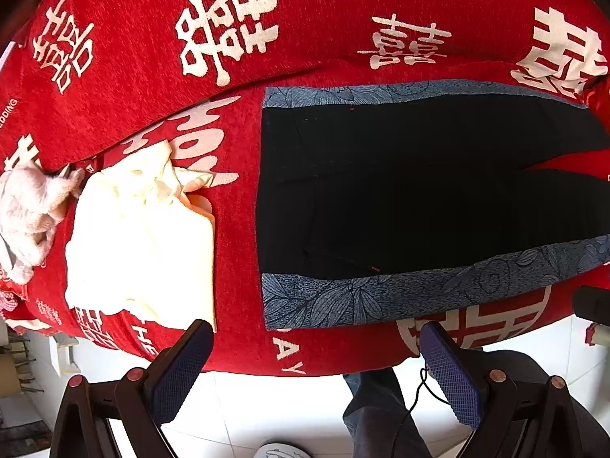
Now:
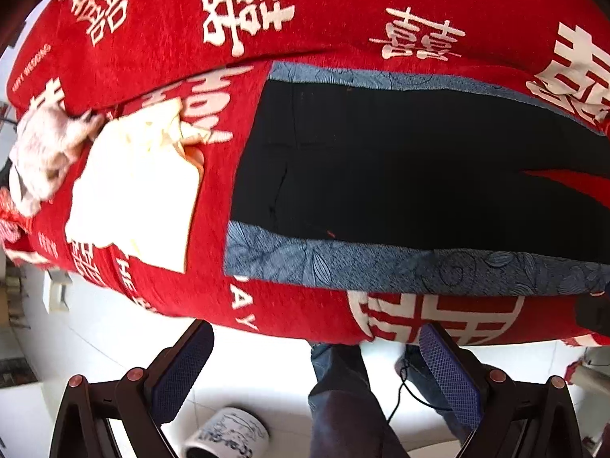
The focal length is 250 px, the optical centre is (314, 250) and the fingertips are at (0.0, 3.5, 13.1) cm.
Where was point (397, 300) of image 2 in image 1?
[443, 317]
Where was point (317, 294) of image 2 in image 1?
[367, 330]
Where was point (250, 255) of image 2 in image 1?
[293, 305]
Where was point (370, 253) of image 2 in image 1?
[417, 280]
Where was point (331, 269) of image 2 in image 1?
[382, 303]
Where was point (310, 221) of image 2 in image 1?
[350, 258]
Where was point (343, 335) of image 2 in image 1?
[393, 361]
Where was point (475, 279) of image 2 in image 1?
[510, 281]
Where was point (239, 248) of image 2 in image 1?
[279, 301]
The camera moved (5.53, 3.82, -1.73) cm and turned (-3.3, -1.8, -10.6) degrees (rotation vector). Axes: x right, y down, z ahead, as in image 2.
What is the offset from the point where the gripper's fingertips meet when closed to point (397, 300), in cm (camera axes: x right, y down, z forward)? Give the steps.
Match in image 1: (443, 317)
Lens distortion: too large to triangulate
Estimated depth ~ 32.3 cm
Right of the camera ~ 11.4 cm
Down from the camera ~ 6.9 cm
From the fingertips = (right, down, depth) - fingertips = (11.4, 6.9, 32.3) - (0.0, 3.5, 13.1) = (11.4, 3.4, 19.2) cm
Between the fingers? no
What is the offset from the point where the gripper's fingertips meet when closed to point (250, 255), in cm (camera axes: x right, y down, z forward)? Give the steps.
Match in image 1: (293, 305)
Lens distortion: small
Corrected for the turn = (293, 305) rotated by (3.3, 1.8, 10.6) degrees = (293, 286)
Shift in x = 293 - 250 = 43 px
Pixels from centre = 293 - 314 = -21 px
Depth = (focal length * move right - pixels from centre * move ahead) / shift = (250 * 5.53 - (-21) * (-1.73)) / 43 = (1382.5 - 36.33) / 43 = 1346.17 / 43 = 31.3 cm
Right of the camera ~ -8.2 cm
Down from the camera ~ 0.6 cm
From the fingertips = (right, down, depth) - fingertips = (-8.2, 0.6, 31.3) - (0.0, 3.5, 13.1) = (-8.2, -2.9, 18.2) cm
Between the fingers? no
